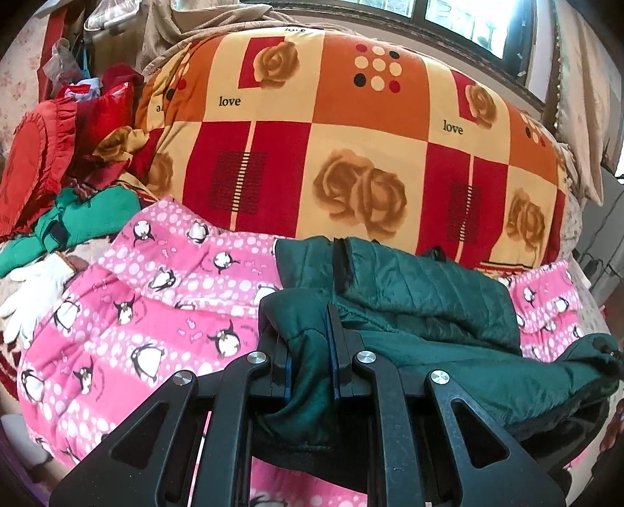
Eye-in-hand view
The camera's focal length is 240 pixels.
Looking at the surface at <438, 185> and the surface at <216, 449>, what sits nearer the lens is the surface at <216, 449>.
The estimated depth of the surface at <227, 91> from the camera is 17.5 inches.
The surface at <277, 429> lies at roughly 2.9 inches from the camera.
